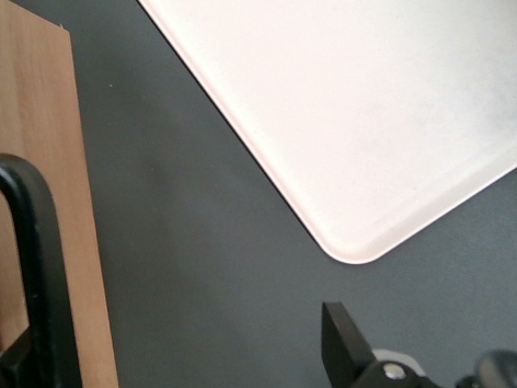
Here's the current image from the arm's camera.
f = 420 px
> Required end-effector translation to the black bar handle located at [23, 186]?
4.4 cm left; 5.2 cm up; 3.4 cm back
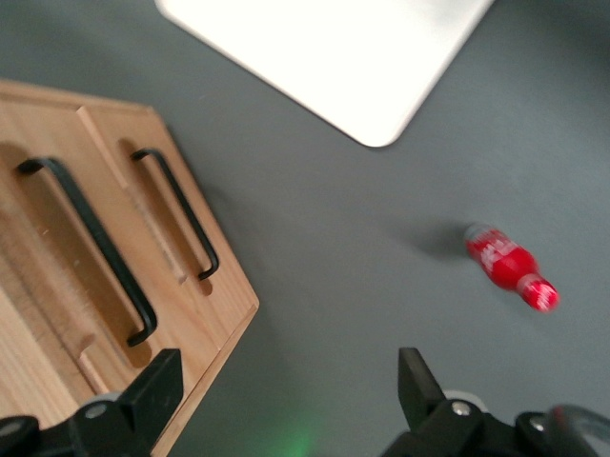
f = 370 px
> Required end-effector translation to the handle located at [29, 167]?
20.8 cm left; 8.4 cm up; 13.7 cm forward
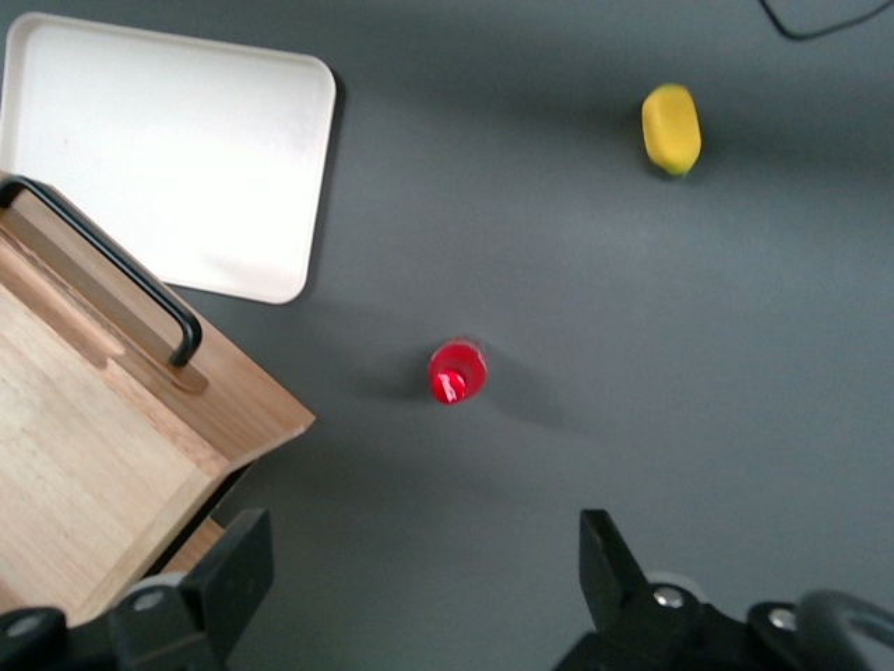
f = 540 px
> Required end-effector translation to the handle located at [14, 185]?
27.5 cm left; 12.5 cm up; 20.6 cm forward
